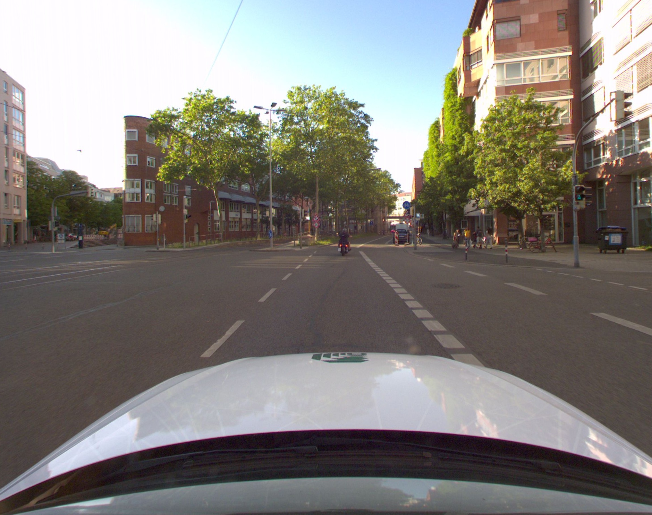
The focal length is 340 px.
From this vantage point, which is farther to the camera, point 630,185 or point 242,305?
point 630,185

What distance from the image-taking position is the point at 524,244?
24.3 metres

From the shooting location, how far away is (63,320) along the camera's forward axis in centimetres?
596

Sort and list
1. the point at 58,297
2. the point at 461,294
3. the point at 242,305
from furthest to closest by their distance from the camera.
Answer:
1. the point at 58,297
2. the point at 461,294
3. the point at 242,305

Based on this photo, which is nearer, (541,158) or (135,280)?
(135,280)

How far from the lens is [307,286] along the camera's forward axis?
882cm

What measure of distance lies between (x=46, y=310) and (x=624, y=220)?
29868mm

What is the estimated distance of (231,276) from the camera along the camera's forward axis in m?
10.9

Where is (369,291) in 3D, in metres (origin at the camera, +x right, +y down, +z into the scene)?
(1.02, 0.76, 7.99)

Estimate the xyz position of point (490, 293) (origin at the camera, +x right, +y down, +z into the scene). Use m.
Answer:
(3.56, 0.76, 7.30)

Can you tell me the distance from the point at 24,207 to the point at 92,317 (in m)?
52.1

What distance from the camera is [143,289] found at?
8900mm

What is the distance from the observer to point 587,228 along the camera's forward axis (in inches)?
1030

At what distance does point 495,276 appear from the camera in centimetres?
990

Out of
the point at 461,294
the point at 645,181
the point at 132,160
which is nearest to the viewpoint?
the point at 461,294

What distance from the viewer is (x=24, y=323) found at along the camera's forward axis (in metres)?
5.84

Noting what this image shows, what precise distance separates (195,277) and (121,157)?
45.0m

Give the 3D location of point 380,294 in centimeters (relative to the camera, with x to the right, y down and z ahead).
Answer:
(121, 79, 749)

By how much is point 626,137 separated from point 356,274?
2279cm

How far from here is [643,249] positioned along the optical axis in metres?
19.0

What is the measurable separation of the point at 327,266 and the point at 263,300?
21.7 ft

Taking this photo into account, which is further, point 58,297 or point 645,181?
point 645,181

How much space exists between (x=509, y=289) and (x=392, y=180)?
72932 millimetres
